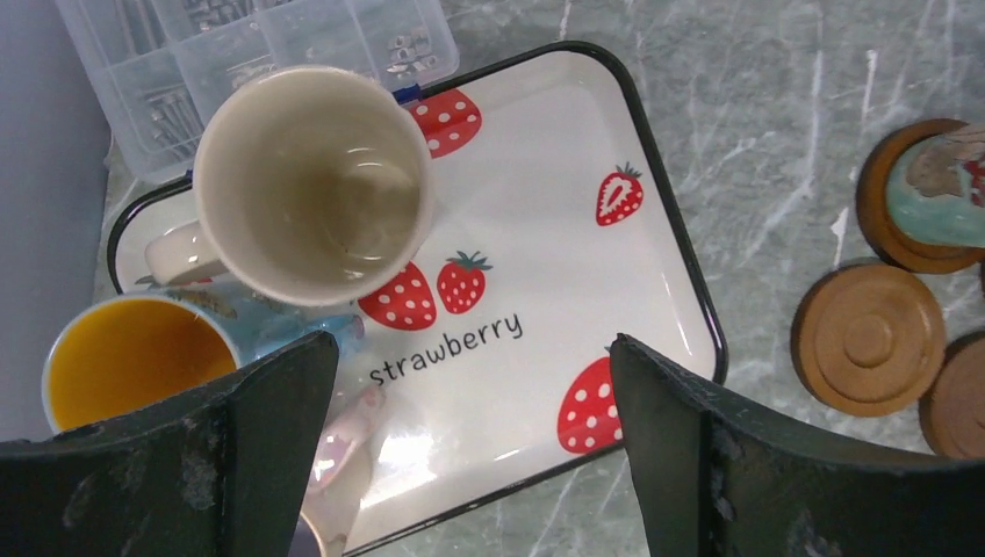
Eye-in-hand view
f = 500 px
**Quick one, camera's view: which side of the cup is farther from the gripper, left or right?**
left

**Is the cup closer to the right or left edge of the photo?**
left

